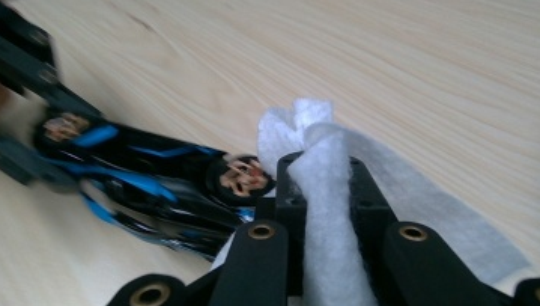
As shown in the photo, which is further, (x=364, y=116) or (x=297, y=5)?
(x=297, y=5)

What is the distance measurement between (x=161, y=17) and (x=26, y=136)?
0.581 ft

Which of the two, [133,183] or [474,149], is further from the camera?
[474,149]

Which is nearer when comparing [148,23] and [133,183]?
[133,183]

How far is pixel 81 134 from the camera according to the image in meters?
0.148

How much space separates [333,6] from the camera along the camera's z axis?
33.4cm

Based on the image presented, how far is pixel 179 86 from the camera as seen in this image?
0.270m

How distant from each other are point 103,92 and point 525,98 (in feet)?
1.069

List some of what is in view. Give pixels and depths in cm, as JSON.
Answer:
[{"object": "white wipe", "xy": [328, 223], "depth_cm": 7.5}]

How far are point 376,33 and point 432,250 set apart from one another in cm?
27.7

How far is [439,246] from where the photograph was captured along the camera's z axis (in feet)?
0.203

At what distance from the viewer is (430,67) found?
26.0 cm

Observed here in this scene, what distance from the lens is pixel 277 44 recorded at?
0.977 ft

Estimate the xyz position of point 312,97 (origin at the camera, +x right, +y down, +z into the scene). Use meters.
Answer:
(0.032, -0.042, 0.248)

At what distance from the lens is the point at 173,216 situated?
140mm

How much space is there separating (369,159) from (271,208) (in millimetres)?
46

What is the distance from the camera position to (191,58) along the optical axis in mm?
295

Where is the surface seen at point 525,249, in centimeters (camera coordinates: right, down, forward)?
(13.2, 5.0, 16.0)
